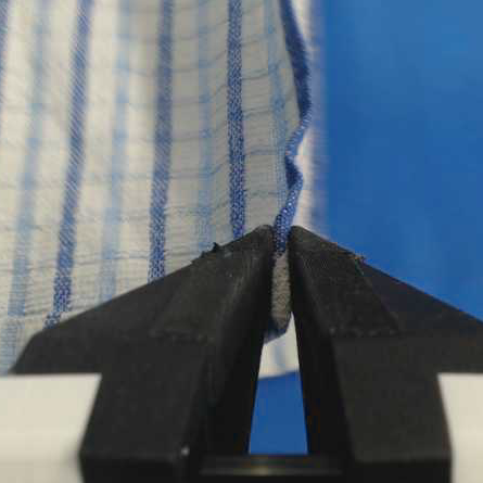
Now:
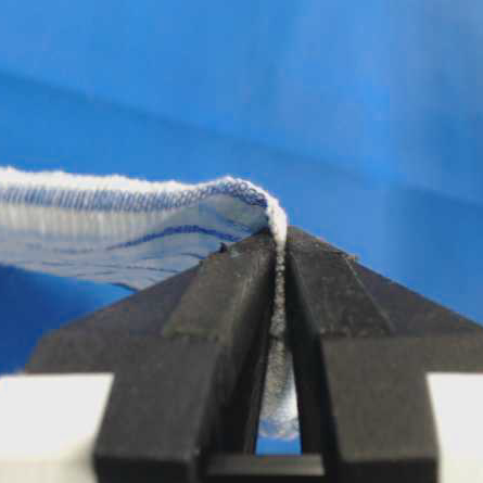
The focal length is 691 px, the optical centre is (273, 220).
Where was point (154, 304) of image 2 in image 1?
on the gripper
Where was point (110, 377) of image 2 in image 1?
on the gripper
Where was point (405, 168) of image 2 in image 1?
out of view
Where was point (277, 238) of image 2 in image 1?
moved
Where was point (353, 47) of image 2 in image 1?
out of view
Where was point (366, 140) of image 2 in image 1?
out of view
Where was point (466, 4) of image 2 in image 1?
out of view
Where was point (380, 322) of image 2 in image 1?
on the gripper
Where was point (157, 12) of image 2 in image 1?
out of view
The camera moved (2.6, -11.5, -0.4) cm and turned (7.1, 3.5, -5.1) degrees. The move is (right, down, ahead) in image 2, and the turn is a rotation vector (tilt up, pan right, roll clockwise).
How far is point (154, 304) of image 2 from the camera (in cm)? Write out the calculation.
Same point in image 1: it moves with the camera, so can't triangulate
Depth ≈ 10.4 cm
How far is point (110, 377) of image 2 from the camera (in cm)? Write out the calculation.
Same point in image 1: it moves with the camera, so can't triangulate
Depth ≈ 7.8 cm
